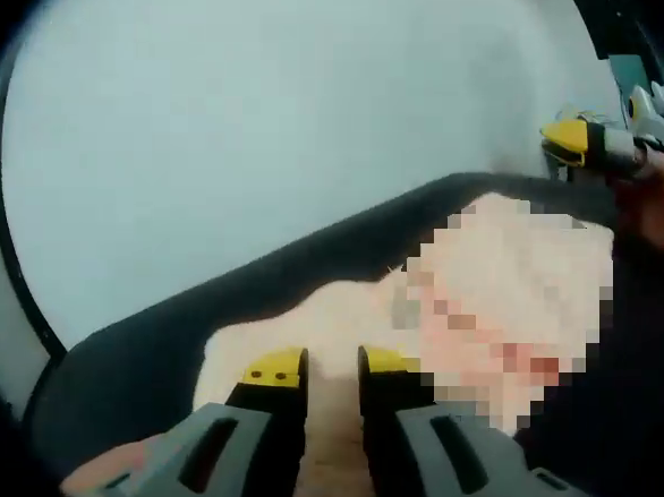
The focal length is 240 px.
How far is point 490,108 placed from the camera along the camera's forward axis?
0.548 meters

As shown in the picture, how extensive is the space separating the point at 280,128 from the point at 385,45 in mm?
332

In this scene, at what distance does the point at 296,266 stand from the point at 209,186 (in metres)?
0.227

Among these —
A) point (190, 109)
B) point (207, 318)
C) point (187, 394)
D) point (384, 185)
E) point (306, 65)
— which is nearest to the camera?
point (187, 394)

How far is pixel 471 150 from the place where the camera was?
0.572m

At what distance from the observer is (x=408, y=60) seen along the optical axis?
1.406 ft

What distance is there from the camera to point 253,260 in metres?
0.436

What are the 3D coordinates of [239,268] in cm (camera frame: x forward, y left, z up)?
(42.0, 17.1, -3.8)

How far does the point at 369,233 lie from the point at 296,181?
0.183 metres

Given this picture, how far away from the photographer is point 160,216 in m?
0.370

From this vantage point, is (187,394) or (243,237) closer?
(187,394)

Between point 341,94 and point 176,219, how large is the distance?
1.340 ft

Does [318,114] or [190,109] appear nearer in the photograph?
[190,109]

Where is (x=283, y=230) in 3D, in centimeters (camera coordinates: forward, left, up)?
(46.8, 9.5, 3.6)

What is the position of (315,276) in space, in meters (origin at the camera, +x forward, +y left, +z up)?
(0.305, 0.021, -0.036)

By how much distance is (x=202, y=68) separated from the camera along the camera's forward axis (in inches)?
12.09

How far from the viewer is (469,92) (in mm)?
509

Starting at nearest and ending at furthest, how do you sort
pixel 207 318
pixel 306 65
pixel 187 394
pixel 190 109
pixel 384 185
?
1. pixel 187 394
2. pixel 207 318
3. pixel 190 109
4. pixel 306 65
5. pixel 384 185

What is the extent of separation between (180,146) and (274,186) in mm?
203

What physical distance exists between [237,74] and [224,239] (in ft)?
1.062

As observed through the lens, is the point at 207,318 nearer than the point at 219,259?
Yes

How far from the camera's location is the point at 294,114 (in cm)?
40.3

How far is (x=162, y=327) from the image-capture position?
298 millimetres
